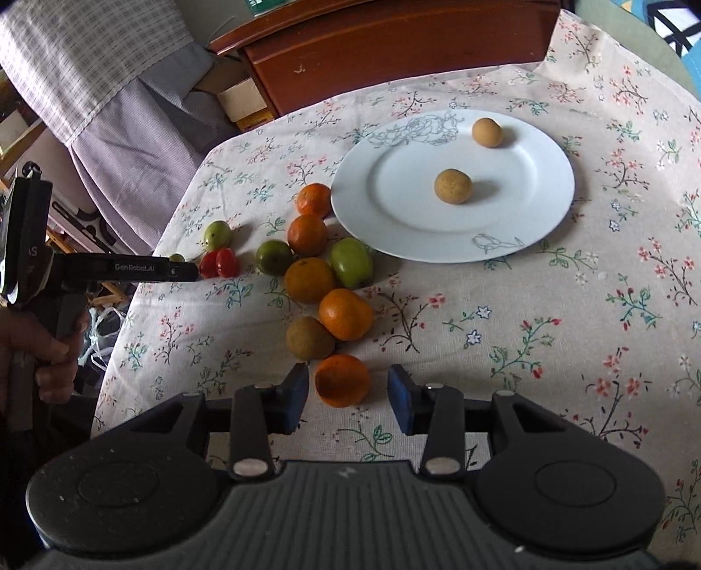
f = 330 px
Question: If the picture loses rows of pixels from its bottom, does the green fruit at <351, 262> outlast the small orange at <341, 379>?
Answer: yes

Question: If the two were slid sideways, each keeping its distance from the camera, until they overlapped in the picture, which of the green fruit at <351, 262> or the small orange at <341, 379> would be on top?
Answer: the small orange

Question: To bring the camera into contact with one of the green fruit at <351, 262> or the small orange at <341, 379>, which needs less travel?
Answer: the small orange

